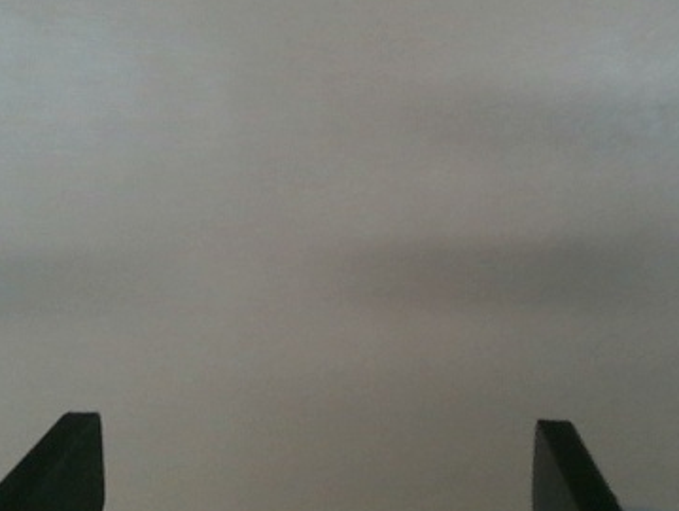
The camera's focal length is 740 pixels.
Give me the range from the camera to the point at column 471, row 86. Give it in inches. 15.1 inches
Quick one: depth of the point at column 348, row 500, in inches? 16.7 inches
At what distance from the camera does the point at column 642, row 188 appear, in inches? 15.6 inches
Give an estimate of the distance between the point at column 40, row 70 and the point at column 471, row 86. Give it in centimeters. 22.4 centimeters
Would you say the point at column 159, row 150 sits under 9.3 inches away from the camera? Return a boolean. false
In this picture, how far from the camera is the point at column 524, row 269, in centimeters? 40.3 centimeters
